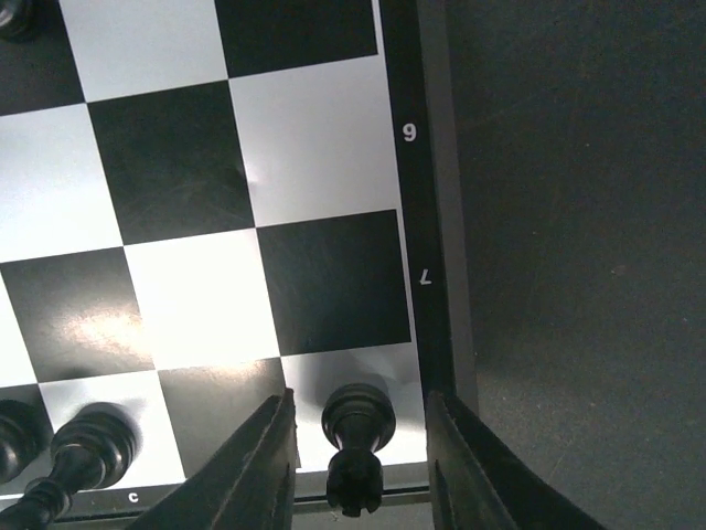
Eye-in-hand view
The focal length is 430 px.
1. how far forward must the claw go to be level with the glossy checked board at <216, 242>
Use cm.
1.8 centimeters.
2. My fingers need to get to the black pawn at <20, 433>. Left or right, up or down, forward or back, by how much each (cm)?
Left by 8.6 centimeters, down by 1.4 centimeters, forward by 0.6 centimeters.
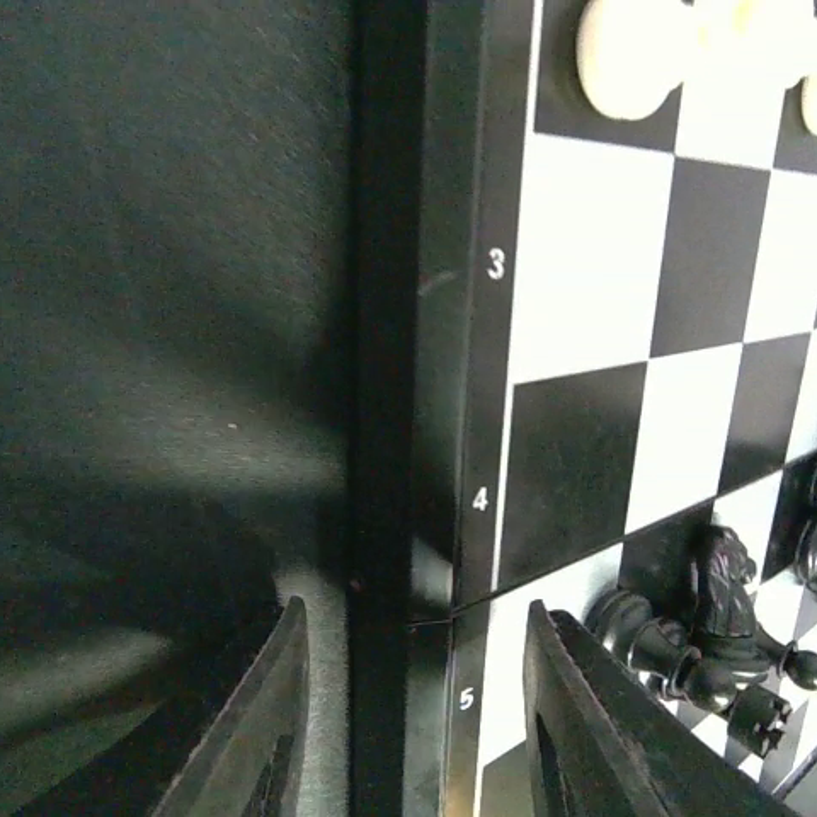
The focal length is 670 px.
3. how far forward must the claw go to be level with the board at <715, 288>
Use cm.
4.3 centimeters.
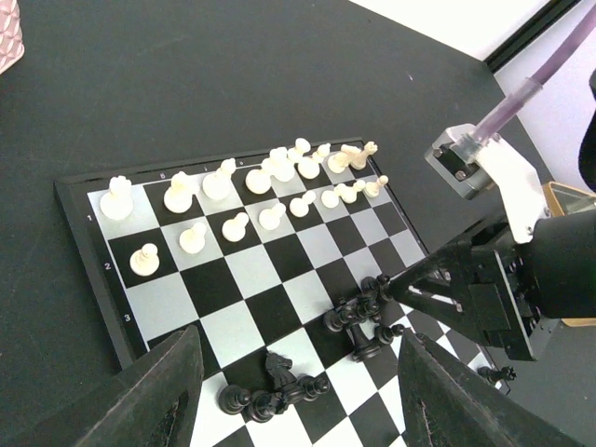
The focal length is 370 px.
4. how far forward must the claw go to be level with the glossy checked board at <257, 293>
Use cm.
12.7 centimeters.
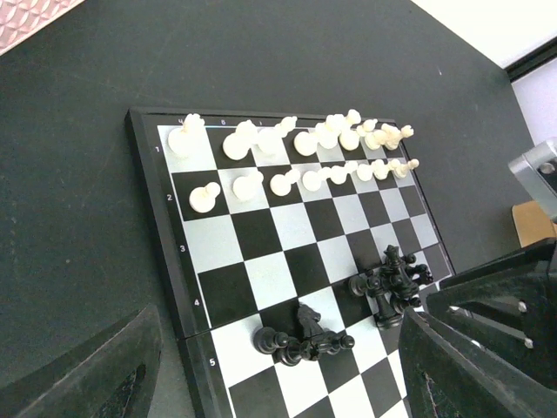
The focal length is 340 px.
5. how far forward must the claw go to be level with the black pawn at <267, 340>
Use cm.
7.5 centimeters.
